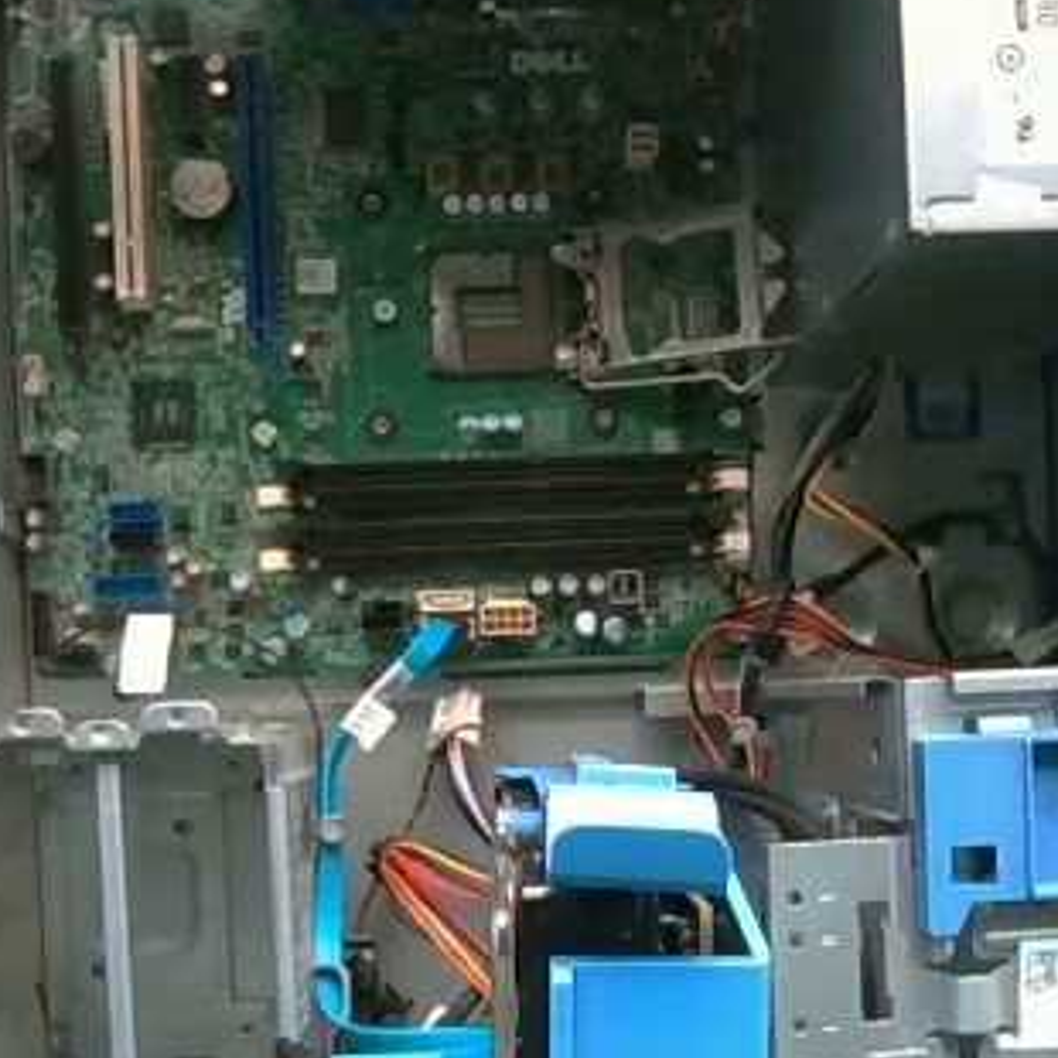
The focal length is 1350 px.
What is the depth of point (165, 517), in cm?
44.9
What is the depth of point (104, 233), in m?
0.437
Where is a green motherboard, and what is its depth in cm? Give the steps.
Location: (397, 298)
Endpoints: (14, 312), (775, 296)
Span in the image = sqrt((775 - 14)^2 + (312 - 296)^2) = 761 px
True span: about 25.1 cm
Depth = focal length * true span / span in the image = 1350 * 25.1 / 761 = 44.5 cm
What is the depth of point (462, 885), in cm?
39.8
